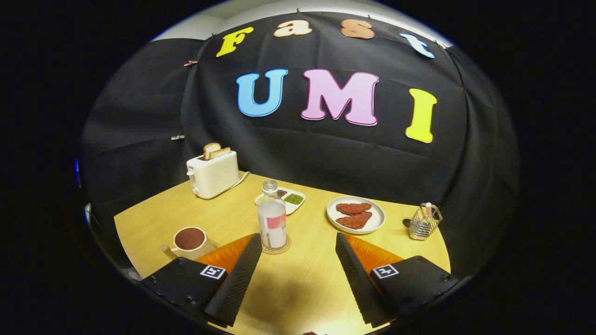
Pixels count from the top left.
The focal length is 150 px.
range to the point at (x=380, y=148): 0.59 meters
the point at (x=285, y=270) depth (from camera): 0.25 meters
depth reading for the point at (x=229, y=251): 0.10 meters
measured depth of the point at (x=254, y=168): 0.82 meters
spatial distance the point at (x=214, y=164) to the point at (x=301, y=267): 0.48 meters
